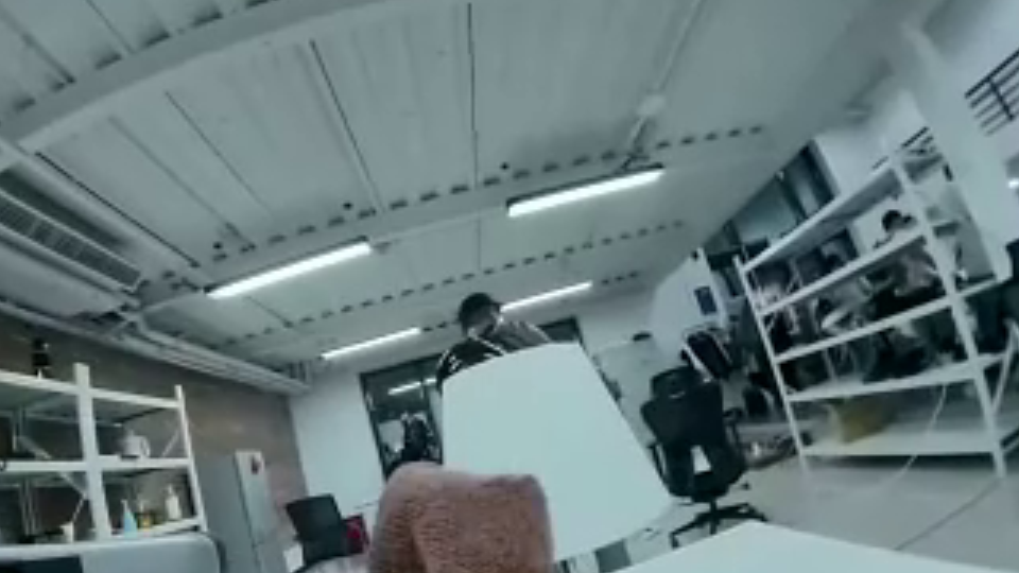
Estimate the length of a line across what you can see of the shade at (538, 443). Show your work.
Real span ≈ 17.6 cm
Edges: (489, 362), (599, 544)
Apparent span = √((599 − 489)² + (544 − 362)²) = 213 px
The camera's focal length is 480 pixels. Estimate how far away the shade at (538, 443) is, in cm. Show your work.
Depth = focal length × real span ÷ apparent span = 480 × 17.6 ÷ 213 = 39.7 cm
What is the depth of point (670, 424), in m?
2.85
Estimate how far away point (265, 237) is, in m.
3.41
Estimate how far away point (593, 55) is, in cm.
242.7
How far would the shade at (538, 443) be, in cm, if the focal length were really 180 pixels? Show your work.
Depth = focal length × real span ÷ apparent span = 180 × 17.6 ÷ 213 = 14.9 cm
